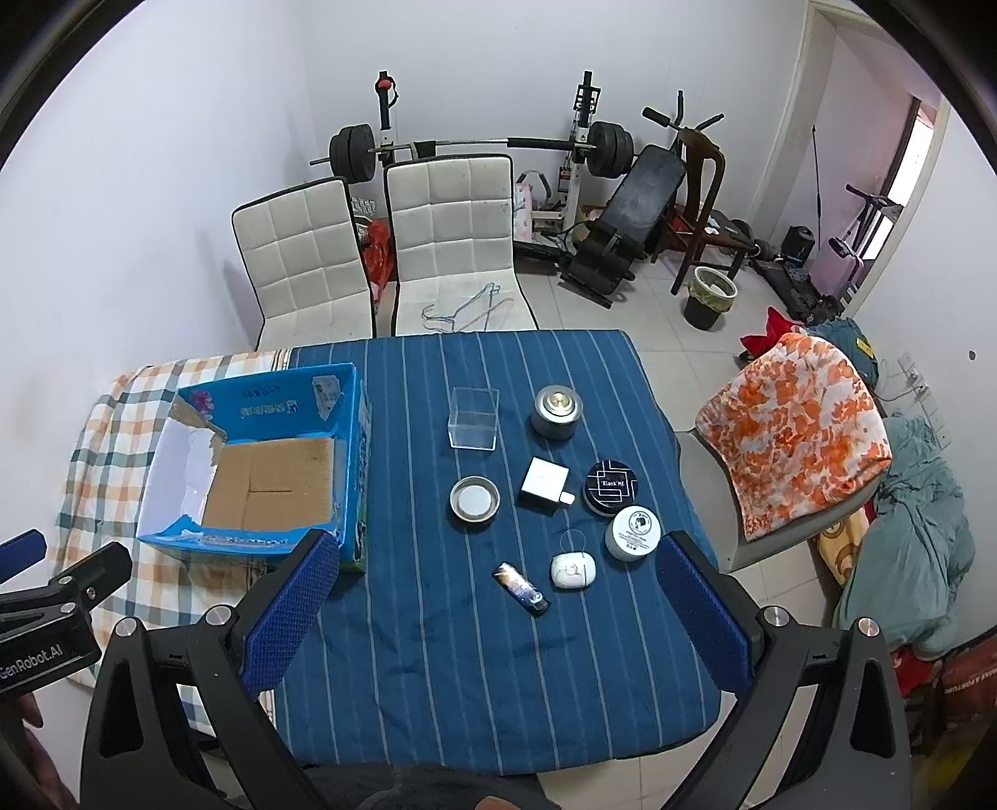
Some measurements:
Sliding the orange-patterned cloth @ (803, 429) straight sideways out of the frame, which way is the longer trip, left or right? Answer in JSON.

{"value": "left"}

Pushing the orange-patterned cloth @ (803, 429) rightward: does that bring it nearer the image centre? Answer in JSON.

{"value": "no"}

